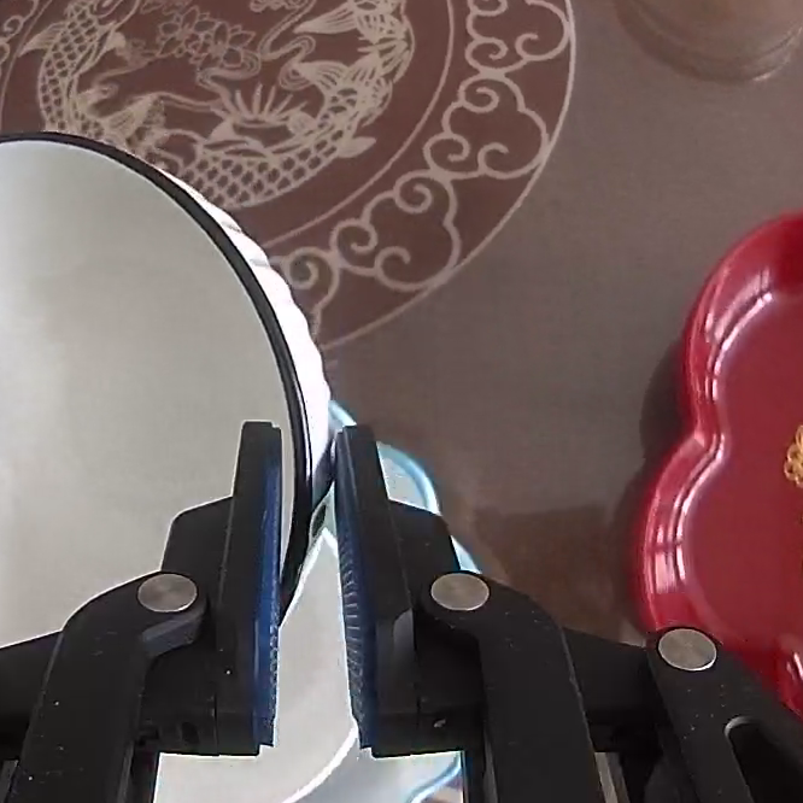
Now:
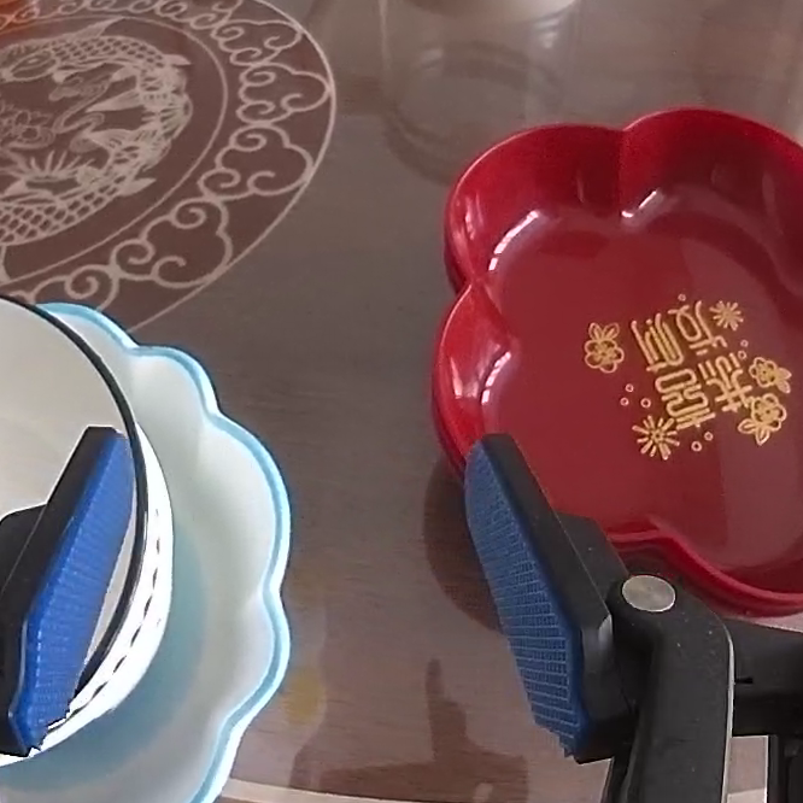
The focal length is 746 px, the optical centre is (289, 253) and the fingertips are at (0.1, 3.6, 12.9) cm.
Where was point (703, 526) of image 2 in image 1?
out of view
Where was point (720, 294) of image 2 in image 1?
out of view
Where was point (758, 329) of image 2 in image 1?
out of view
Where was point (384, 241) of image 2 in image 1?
[615, 251]
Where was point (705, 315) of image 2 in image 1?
out of view
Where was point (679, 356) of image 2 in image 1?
out of view
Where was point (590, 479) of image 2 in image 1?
[753, 594]
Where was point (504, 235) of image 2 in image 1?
[743, 314]
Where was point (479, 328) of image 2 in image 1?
[695, 428]
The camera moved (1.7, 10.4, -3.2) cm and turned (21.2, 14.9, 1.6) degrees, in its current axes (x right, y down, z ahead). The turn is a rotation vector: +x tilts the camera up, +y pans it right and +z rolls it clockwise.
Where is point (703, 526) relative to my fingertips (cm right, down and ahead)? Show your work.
In image 1: out of view, so can't triangulate
Depth ≈ 18.0 cm
Right of the camera ≈ 11.9 cm
Down from the camera ≈ 7.9 cm
Offset = (right, down, depth) - fingertips = (11.9, 7.9, 18.0) - (0.1, 3.6, 12.9) = (11.8, 4.3, 5.1) cm
Between the fingers? no
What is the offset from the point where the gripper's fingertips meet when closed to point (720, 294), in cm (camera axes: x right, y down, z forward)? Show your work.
In image 1: out of view, so can't triangulate
Depth ≈ 23.1 cm
Right of the camera ≈ 15.2 cm
Down from the camera ≈ 1.5 cm
Offset = (right, down, depth) - fingertips = (15.2, 1.5, 23.1) - (0.1, 3.6, 12.9) = (15.1, -2.1, 10.2) cm
Between the fingers? no
